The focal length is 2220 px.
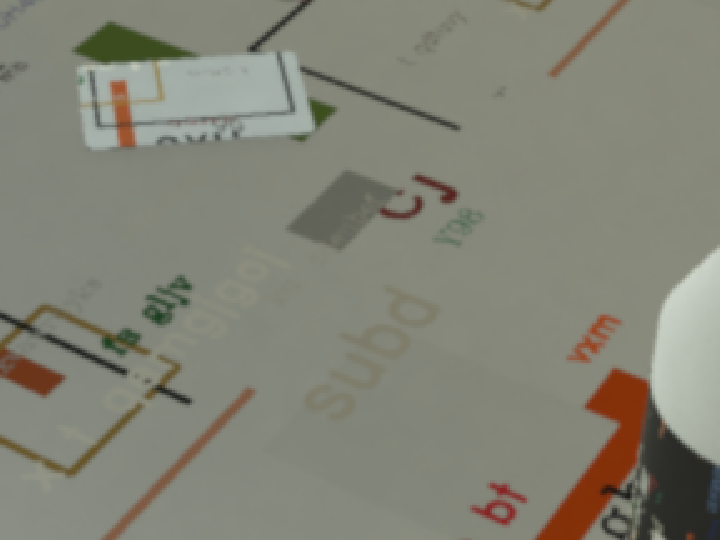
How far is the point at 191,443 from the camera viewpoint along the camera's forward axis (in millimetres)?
706

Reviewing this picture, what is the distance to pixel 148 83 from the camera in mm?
854

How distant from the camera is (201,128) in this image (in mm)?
833

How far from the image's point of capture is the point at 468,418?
0.720m

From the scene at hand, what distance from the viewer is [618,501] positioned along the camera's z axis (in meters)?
0.694

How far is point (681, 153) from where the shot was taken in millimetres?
833

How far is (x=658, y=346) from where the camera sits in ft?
1.845

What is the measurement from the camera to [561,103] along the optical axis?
0.855m
